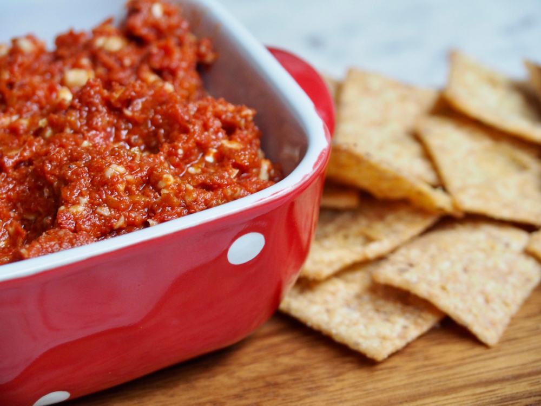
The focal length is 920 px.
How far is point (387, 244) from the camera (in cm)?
32.1
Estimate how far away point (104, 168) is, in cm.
25.0
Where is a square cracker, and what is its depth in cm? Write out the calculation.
Pixel: (361, 312)
Endpoints: (286, 295), (434, 325)
Size in the image = sqrt((434 - 286)^2 + (325 - 295)^2) = 151 px
Real size ≈ 4.9 cm
Depth = focal length * real size / size in the image = 920 * 4.9 / 151 = 29.9 cm
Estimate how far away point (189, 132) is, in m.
0.27
